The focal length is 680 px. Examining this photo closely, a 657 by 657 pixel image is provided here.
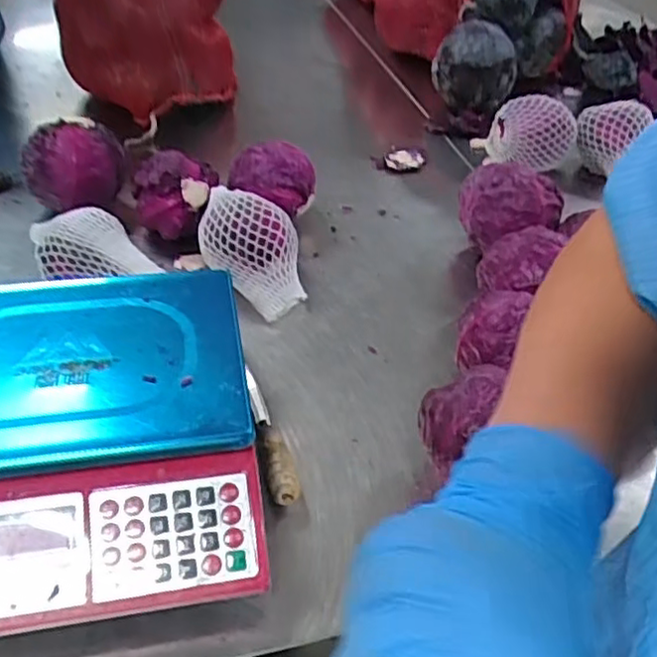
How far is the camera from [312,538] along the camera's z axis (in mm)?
582

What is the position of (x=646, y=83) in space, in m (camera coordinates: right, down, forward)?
(0.591, -0.455, 1.265)

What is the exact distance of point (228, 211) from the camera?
0.795m

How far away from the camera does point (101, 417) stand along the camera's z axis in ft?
1.756

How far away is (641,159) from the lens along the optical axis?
332 millimetres

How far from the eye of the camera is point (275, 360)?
74.7cm

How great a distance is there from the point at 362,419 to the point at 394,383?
6.2cm

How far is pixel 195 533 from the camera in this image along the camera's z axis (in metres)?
0.515

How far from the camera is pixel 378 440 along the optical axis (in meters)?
0.668

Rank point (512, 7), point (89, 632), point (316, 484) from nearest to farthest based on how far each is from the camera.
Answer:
point (89, 632)
point (316, 484)
point (512, 7)

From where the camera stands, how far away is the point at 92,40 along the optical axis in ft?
3.738

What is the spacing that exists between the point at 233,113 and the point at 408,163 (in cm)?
39.8

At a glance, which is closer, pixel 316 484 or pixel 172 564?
pixel 172 564

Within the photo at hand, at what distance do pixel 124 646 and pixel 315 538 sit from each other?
0.555 feet

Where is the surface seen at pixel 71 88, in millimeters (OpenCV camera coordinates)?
(-486, -454, 1289)

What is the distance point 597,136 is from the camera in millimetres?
1047

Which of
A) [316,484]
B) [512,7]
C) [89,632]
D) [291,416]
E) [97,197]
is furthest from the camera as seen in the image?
[512,7]

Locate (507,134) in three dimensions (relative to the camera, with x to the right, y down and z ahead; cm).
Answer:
(27.9, -30.3, 106.2)

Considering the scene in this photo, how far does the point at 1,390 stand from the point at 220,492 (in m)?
0.198

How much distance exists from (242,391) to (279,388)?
160 millimetres

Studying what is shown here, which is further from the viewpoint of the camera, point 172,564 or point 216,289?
point 216,289

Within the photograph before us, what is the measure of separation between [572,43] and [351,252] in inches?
32.09

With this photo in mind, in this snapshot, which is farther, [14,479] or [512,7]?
[512,7]
